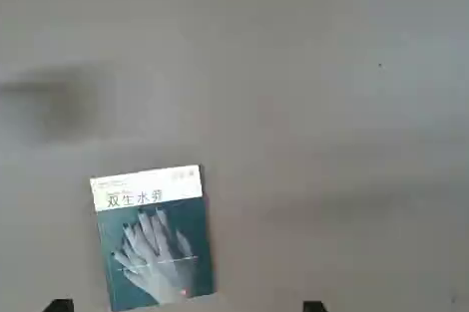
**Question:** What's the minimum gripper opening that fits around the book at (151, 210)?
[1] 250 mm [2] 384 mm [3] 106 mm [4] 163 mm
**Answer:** [4]

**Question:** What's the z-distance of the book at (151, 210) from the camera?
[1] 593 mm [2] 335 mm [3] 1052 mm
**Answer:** [1]

